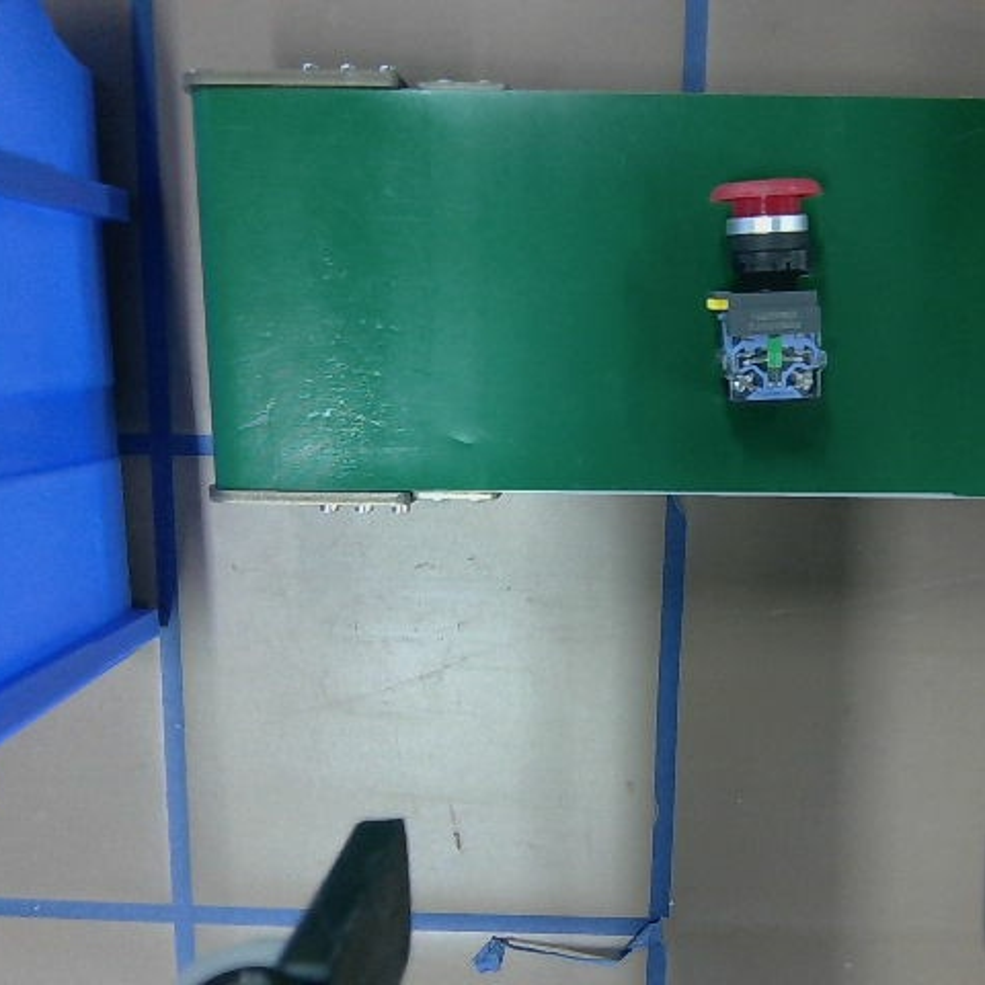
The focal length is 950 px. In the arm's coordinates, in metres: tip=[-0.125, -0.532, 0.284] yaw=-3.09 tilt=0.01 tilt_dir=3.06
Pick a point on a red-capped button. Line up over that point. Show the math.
Red-capped button: at (772, 195)
Spot straight below the gripper: (657, 547)
Error right in the picture ≈ 0.043 m
Error up in the picture ≈ 0.145 m
Picture right, in the arm's axes = (cos(yaw), sin(yaw)) = (cos(-3.09), sin(-3.09)) = (-0.999, -0.052)
Picture up, in the arm's axes = (-sin(yaw), cos(yaw)) = (0.052, -0.999)
Move = error right × picture right + error up × picture up = 0.043 × (-0.999, -0.052) + 0.145 × (0.052, -0.999) = (-0.035, -0.147) m
Goal = tip + move = (-0.125, -0.532) + (-0.035, -0.147) = (-0.160, -0.679) m
Distance to move = √((-0.035)² + (-0.147)²) = 0.151 m
Lined up before the move (within 0.02 m)? 0.151 ≥ 0.02, so no
